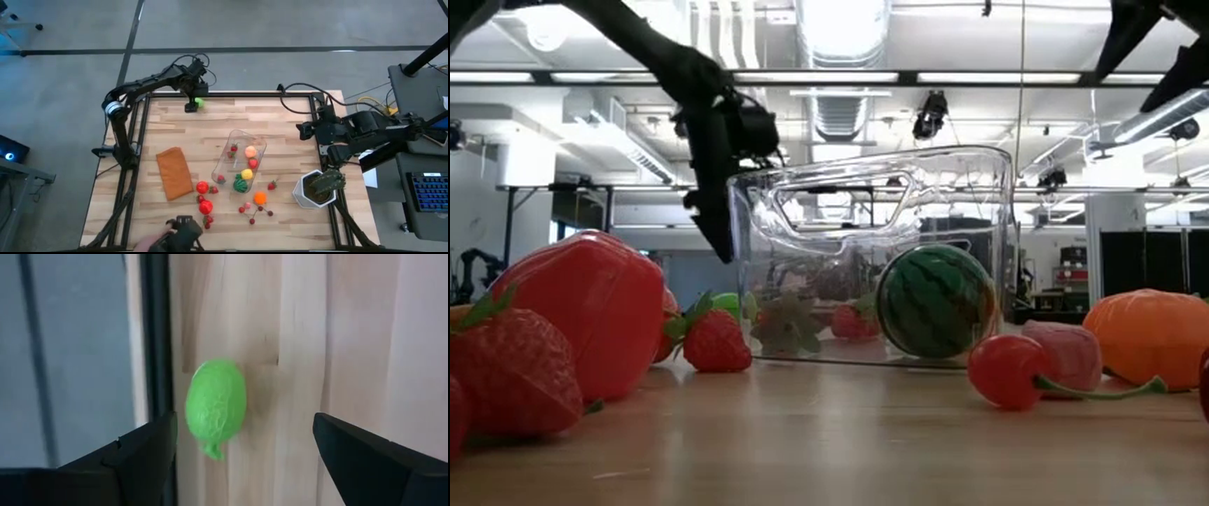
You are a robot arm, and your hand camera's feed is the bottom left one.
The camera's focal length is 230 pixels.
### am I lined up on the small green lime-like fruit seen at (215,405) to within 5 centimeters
Yes

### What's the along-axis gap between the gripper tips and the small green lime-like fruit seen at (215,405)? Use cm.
5.1 centimeters

